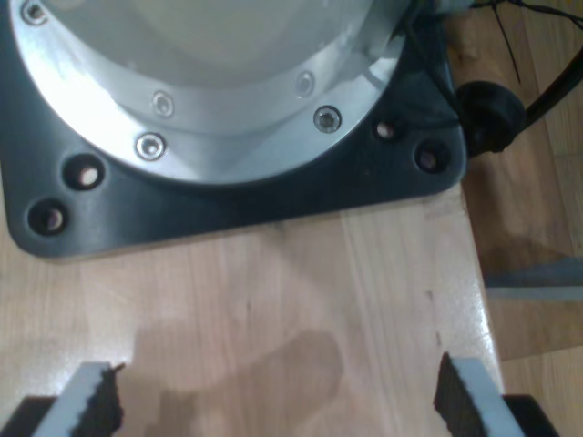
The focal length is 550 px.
The 3D distance between the spot at <392, 322> and the wooden tabletop at pixel <274, 309> comes to 4 centimeters.
From the look of it, the spot at <22, 100> is 17 centimeters from the camera.
The wooden tabletop at pixel <274, 309> sits 18 centimeters from the camera.
In this image, the depth of the spot at <41, 132> is roughly 17 centimeters.
The spot at <41, 132> lies at a distance from the spot at <61, 198> of about 2 centimeters.
